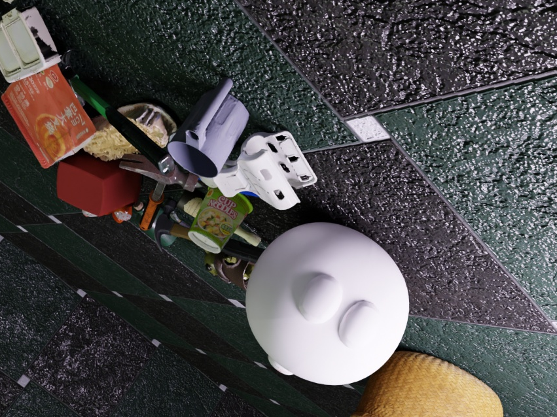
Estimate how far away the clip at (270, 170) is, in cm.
91.5
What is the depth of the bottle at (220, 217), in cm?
122.4
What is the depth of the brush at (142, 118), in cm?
108.3
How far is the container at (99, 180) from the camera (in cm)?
125.3
